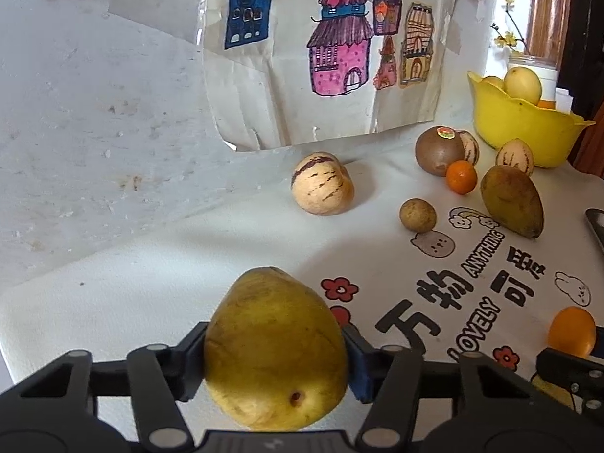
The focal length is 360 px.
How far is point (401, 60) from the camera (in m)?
0.34
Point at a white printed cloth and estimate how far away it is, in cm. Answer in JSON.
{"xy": [154, 268], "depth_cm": 20.9}
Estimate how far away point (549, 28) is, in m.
0.41
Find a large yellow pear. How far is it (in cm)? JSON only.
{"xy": [275, 351], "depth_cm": 10.8}
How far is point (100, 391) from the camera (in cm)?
8.4
